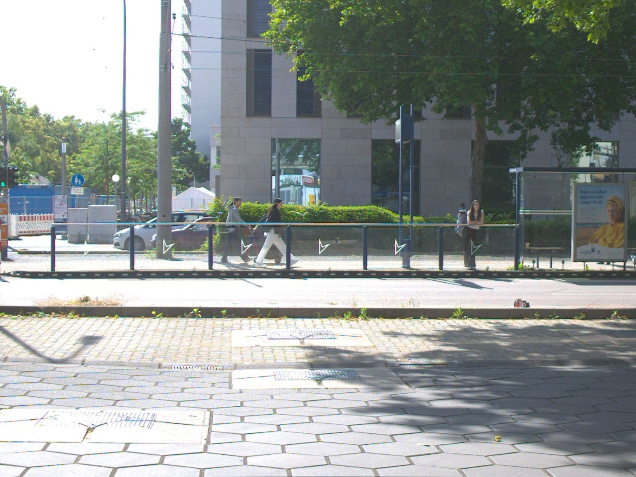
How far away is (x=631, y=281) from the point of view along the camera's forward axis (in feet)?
101

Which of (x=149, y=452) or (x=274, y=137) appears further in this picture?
(x=274, y=137)

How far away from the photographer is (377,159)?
68020 millimetres

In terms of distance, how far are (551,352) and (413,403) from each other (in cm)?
398

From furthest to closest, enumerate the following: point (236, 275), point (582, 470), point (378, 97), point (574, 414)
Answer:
1. point (378, 97)
2. point (236, 275)
3. point (574, 414)
4. point (582, 470)

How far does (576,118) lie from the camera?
188ft

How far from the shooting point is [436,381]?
12.6 m

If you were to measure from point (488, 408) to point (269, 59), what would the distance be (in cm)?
5812

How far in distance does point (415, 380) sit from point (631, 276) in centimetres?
2004

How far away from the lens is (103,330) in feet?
52.8

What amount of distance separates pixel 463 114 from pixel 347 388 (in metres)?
44.2

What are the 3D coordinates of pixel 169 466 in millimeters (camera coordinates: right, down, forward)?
(-896, 1361, 8197)

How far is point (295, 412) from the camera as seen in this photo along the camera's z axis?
1049 cm

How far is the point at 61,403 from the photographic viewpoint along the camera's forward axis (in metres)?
10.8

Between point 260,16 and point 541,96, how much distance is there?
55.1 feet

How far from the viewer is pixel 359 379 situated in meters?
12.5

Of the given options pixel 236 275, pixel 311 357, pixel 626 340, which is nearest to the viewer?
pixel 311 357

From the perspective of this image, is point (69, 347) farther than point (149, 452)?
Yes

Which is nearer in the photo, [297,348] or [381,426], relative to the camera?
[381,426]

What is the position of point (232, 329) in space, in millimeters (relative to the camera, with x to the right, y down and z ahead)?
(-1040, 1101, 16583)

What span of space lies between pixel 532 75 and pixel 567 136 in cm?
1007

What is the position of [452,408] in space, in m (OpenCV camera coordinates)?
(1.07, 1.35, 10.87)

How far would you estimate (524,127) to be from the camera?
190ft
